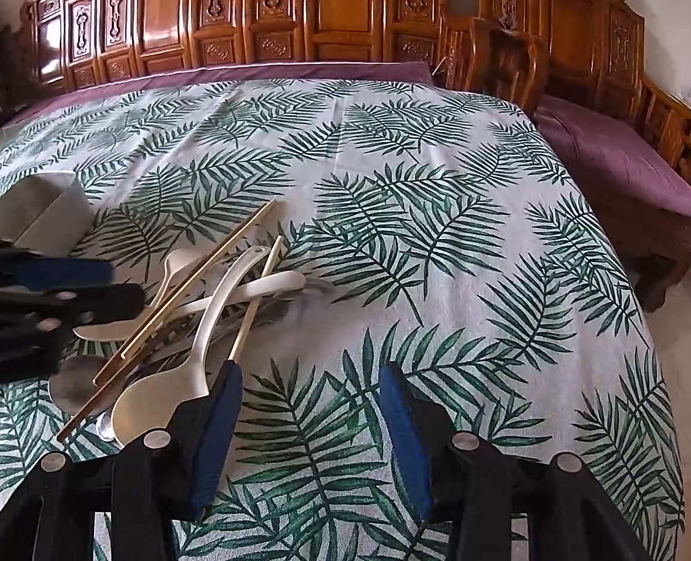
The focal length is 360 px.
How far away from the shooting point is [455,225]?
0.995 ft

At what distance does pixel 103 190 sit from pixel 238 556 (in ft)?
1.273

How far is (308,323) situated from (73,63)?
5.885ft

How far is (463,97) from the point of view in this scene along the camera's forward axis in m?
0.549

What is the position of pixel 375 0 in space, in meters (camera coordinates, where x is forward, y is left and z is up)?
(0.931, -0.125, 0.919)

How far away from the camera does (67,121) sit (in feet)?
1.754

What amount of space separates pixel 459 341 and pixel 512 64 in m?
0.778

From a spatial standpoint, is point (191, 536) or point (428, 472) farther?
point (191, 536)

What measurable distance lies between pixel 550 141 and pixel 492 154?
408 millimetres

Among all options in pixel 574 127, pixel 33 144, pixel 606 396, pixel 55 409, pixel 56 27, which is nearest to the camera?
pixel 55 409

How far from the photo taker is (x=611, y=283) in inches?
10.42

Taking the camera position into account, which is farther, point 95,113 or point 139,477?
point 95,113

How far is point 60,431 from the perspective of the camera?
151mm

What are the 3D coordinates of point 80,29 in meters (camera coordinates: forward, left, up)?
(0.991, 1.145, 1.143)

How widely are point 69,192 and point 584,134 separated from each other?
100.7 cm

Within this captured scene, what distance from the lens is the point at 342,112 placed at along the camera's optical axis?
1.524 ft

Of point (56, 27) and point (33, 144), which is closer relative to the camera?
point (33, 144)

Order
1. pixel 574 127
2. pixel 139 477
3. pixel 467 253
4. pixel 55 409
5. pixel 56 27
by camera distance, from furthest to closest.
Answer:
pixel 56 27
pixel 574 127
pixel 467 253
pixel 55 409
pixel 139 477

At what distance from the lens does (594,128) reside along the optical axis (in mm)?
774

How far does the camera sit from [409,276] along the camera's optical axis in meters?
0.261

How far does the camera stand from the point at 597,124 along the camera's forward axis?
80.9 centimetres

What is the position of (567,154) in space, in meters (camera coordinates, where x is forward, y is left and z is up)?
(0.651, -0.493, 0.273)

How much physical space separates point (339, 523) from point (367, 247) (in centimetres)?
19.7
